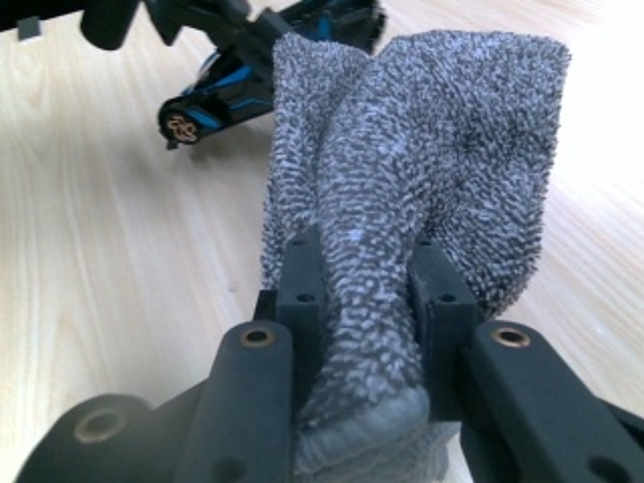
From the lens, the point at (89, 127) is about 311 mm away.
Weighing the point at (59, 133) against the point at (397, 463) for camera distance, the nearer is the point at (397, 463).
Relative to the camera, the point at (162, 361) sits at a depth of 191 mm.
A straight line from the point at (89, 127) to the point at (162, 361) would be 204 mm long.
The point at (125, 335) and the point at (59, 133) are 189 mm apart.
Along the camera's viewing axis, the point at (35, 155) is 294 mm out.
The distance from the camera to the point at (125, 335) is 200 mm.
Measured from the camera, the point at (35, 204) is 263 mm away.
